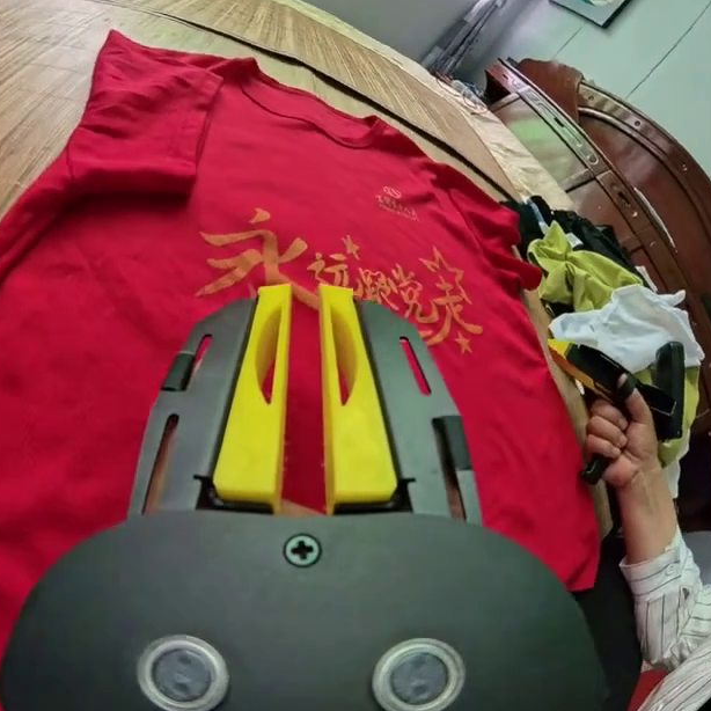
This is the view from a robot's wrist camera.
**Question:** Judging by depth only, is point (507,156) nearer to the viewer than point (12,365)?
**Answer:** no

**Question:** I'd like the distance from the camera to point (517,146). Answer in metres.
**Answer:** 1.368 m

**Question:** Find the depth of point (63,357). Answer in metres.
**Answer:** 0.143 m

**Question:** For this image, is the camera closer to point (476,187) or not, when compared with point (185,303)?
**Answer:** no

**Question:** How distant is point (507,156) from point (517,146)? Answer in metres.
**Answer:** 0.229 m

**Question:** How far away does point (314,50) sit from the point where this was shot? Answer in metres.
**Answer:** 0.586 m

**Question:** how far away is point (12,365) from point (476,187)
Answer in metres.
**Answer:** 0.735 m

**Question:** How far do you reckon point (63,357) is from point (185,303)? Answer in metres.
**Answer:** 0.093 m

